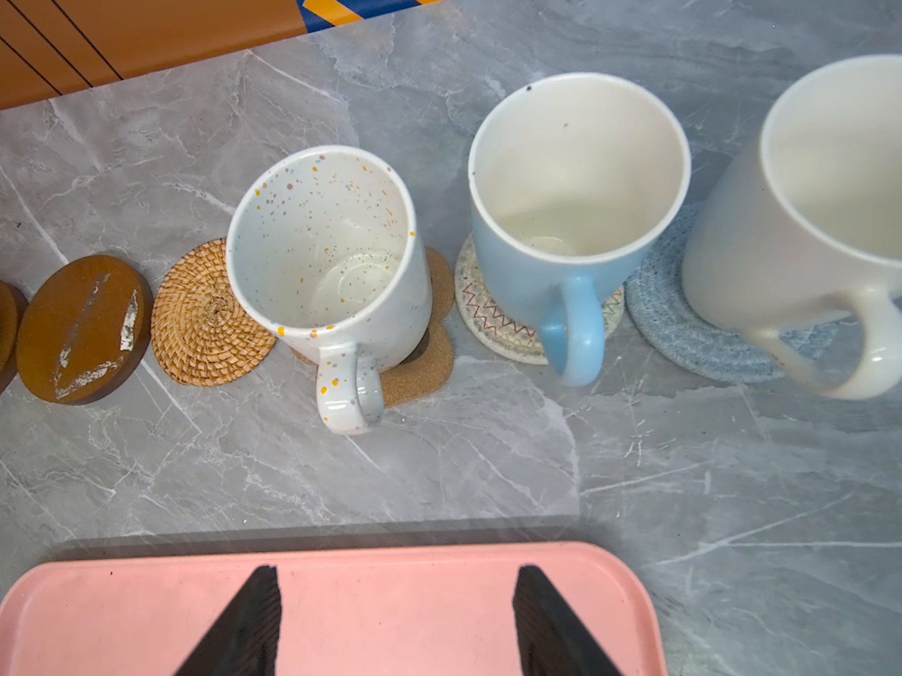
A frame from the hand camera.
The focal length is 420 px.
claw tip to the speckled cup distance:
0.213 m
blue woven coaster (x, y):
(679, 337)
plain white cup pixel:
(879, 175)
